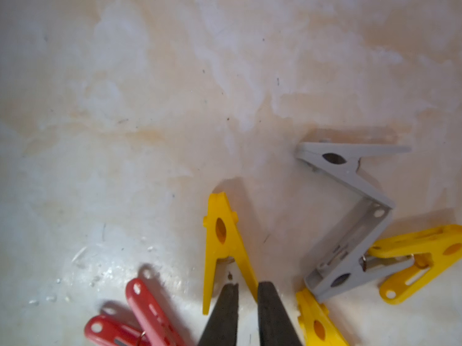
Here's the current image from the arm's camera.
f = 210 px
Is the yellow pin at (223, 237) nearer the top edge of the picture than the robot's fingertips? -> yes
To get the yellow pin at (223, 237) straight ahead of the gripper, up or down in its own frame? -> up
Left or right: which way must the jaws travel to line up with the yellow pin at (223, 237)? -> left
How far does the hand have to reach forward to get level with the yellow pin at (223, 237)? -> 0.017 meters
